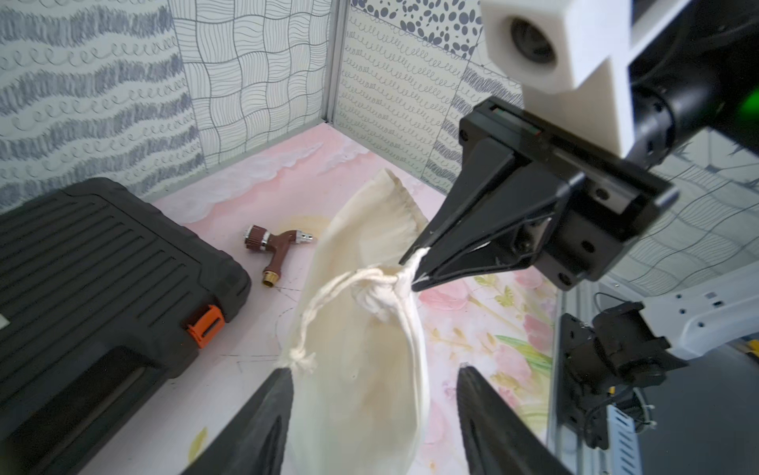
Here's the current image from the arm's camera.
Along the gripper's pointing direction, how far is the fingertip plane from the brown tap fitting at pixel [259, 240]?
32 centimeters
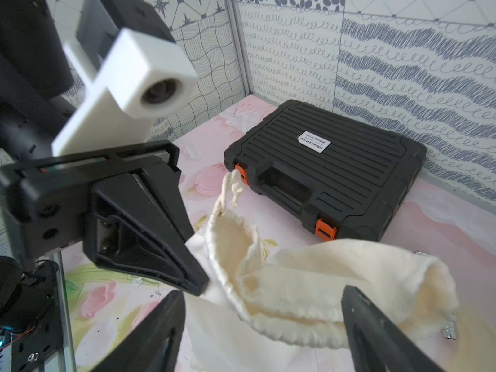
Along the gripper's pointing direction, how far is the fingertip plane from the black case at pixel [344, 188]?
28 centimeters
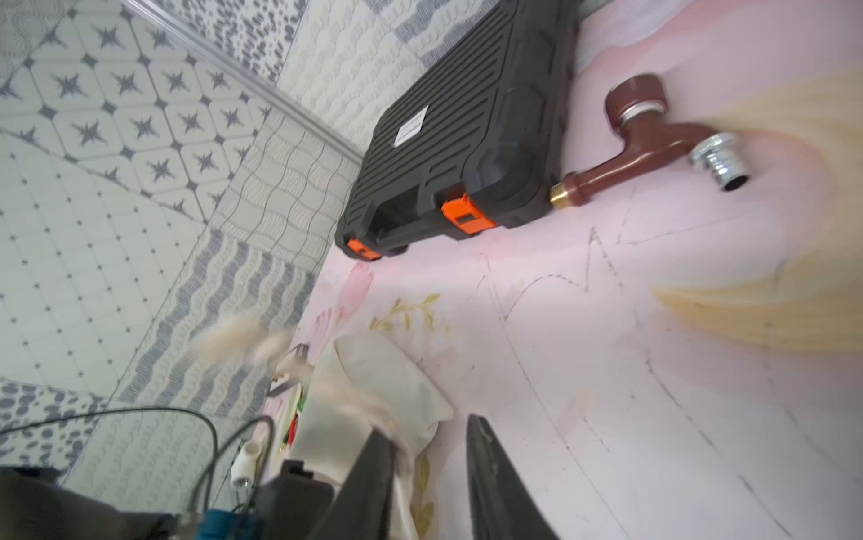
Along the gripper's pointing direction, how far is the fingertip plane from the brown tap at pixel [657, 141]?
16 centimeters
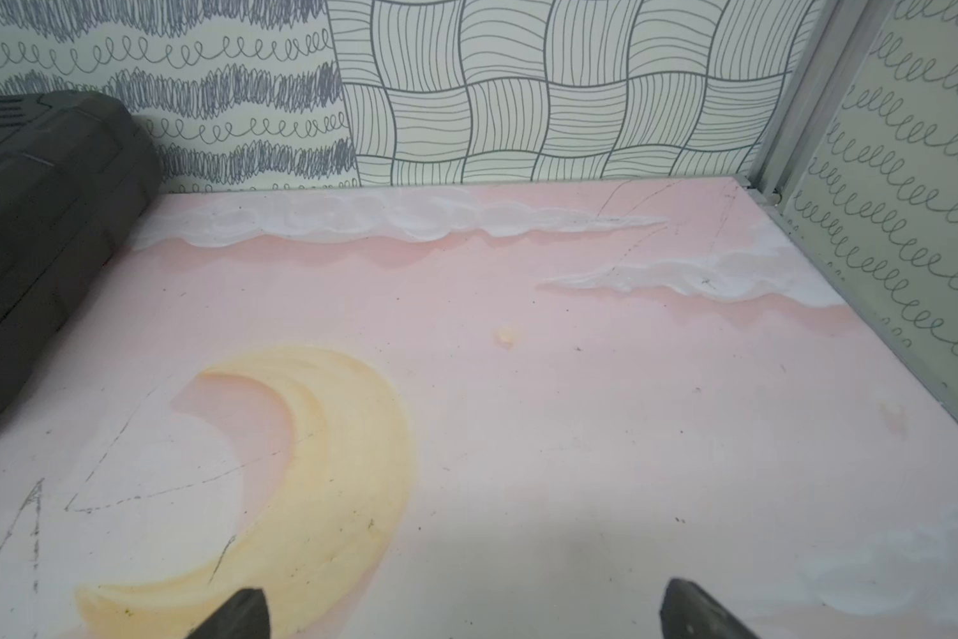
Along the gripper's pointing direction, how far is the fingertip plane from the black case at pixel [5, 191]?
18 centimeters
